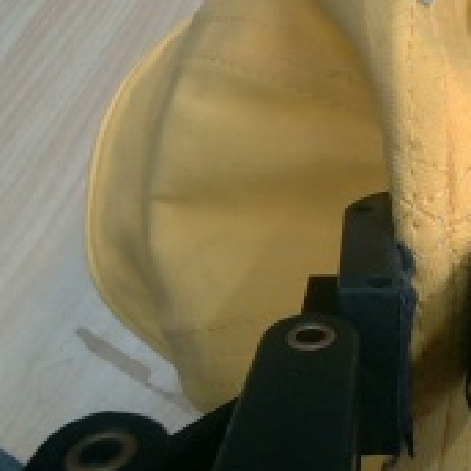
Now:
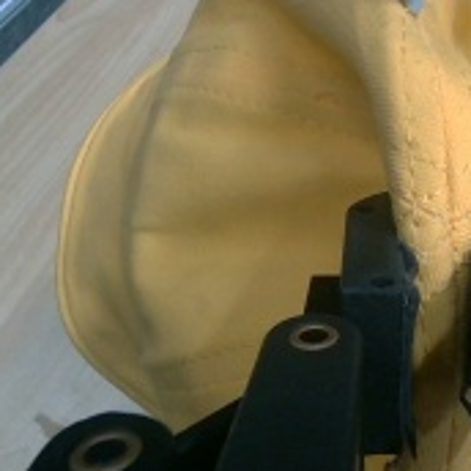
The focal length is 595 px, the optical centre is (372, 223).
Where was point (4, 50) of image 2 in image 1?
out of view
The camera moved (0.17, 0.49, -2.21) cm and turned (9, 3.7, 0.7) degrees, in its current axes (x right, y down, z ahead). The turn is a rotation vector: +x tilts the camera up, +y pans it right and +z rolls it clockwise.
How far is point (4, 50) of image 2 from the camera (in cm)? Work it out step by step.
In image 1: out of view, so can't triangulate
Depth ≈ 116.3 cm
